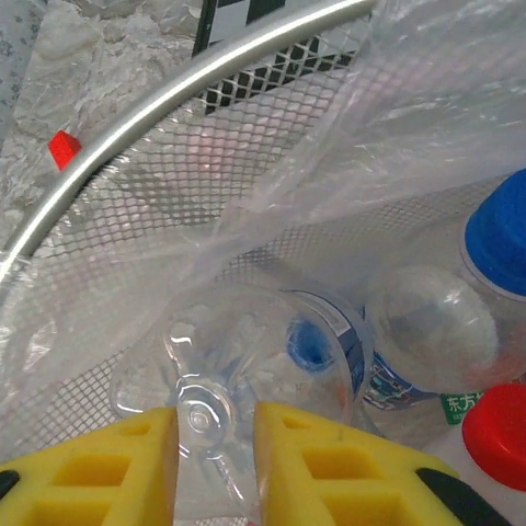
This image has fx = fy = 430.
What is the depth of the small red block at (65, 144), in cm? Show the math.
Physical span ≈ 3.7 cm
Endpoints: (53, 157), (73, 137)
Apparent span = √((73 - 53)² + (157 - 137)²) = 28 px
Depth = focal length × physical span / apparent span = 430 × 3.7 / 28 = 56.8 cm
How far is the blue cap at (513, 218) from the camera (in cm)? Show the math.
Physical span ≈ 3.1 cm
Endpoints: (513, 175), (513, 293)
Apparent span = 293 - 175 = 118 px
Depth = focal length × physical span / apparent span = 430 × 3.1 / 118 = 11.3 cm
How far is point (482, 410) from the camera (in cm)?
14.5
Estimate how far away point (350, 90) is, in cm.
9.8
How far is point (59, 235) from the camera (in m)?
0.117
